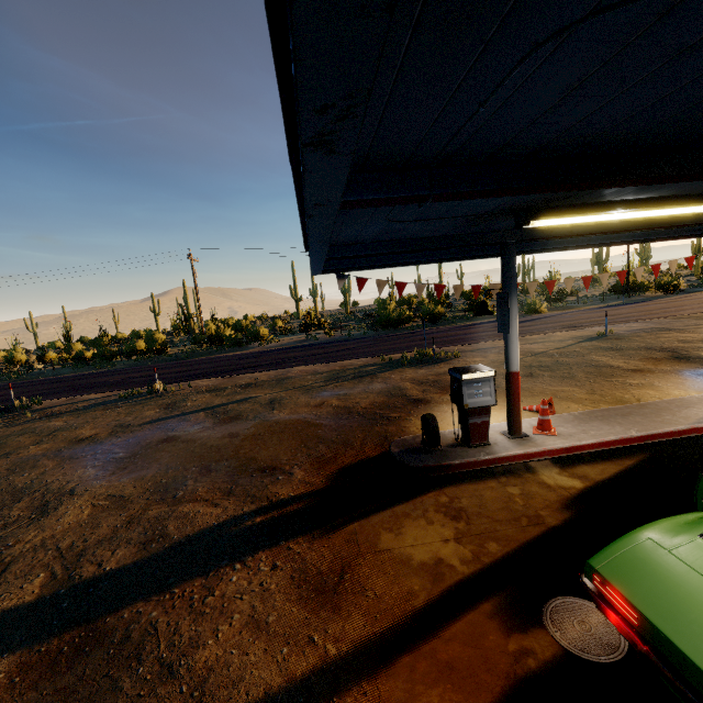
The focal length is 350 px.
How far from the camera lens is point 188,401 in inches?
525

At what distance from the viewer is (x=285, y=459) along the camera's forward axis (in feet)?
25.3

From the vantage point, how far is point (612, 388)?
9.99m

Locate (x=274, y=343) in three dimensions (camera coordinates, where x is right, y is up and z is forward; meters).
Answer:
(-6.31, 0.67, 28.66)

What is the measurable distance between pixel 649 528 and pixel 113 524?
7420 millimetres

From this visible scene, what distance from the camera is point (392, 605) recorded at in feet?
12.9

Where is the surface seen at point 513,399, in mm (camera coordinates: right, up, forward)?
(3264, -963, 7082)

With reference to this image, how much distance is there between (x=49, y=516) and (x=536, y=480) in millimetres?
8690

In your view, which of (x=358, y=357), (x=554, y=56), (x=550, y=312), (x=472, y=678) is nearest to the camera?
(x=554, y=56)

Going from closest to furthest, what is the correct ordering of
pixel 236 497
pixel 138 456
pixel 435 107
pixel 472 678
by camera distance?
pixel 435 107 → pixel 472 678 → pixel 236 497 → pixel 138 456

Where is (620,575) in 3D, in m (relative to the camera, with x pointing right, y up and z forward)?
(2.18, -1.82, 2.86)

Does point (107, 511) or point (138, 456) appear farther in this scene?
point (138, 456)

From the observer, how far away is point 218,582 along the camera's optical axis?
4.41m

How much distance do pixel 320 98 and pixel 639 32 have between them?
4.63 feet

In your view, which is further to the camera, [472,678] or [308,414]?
[308,414]

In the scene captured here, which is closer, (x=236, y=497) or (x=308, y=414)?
(x=236, y=497)

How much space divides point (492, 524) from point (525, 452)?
2.13 metres

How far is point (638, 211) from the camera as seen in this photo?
5270 mm

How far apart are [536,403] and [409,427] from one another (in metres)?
3.60

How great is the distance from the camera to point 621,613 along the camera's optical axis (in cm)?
279

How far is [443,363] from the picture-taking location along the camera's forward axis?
14.8 m

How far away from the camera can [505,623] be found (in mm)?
3508

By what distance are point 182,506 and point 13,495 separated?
4374 millimetres
